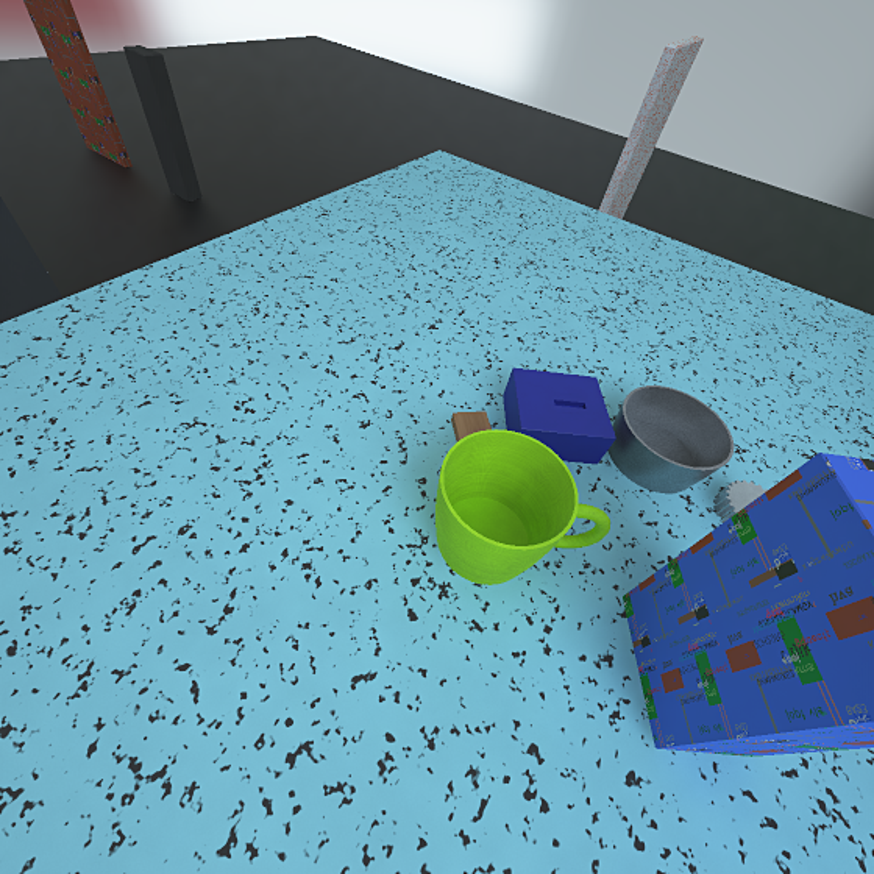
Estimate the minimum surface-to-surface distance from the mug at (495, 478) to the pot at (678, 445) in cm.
9.5 centimetres.
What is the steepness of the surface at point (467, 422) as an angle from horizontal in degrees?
0 degrees.
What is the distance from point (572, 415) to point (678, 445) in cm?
13.2 centimetres.
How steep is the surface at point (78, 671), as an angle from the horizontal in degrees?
0 degrees.
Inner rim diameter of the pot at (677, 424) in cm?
9.5 centimetres.
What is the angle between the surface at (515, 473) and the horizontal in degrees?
84 degrees.
